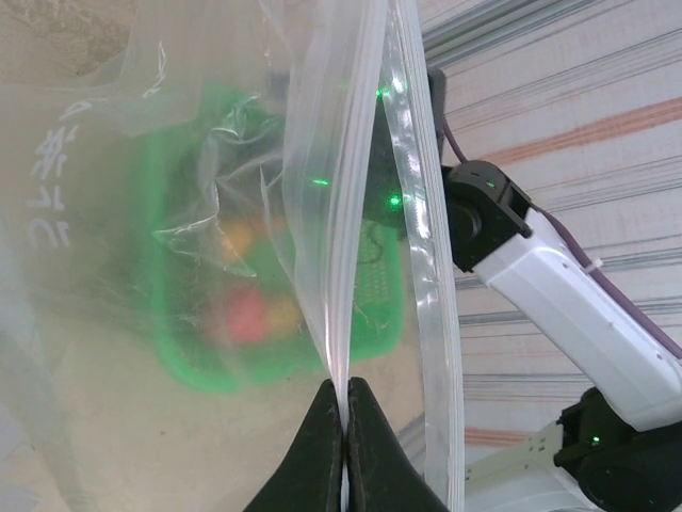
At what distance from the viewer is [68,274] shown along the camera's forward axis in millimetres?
310

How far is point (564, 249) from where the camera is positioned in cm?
30.8

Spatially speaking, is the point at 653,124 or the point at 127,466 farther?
the point at 653,124

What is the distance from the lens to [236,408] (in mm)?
362

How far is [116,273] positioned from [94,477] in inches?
6.04

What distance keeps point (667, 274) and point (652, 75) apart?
316 mm

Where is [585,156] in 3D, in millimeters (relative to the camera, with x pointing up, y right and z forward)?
(166, 426, 704)

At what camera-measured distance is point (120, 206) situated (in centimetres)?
33.3

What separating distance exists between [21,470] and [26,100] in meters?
0.277

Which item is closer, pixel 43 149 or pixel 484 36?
pixel 43 149

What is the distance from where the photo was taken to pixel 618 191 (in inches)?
26.72

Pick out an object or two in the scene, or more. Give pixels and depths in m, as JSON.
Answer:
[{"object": "crinkly zip-top bag", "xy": [213, 160], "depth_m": 0.351}]

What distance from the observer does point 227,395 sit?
0.359m

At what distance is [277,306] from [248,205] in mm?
91

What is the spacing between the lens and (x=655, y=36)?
2.132ft

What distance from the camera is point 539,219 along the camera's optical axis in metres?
0.320

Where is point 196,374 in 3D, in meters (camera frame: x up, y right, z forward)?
(-0.102, -0.117, 0.347)

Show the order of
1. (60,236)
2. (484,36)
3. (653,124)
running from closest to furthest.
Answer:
1. (60,236)
2. (653,124)
3. (484,36)
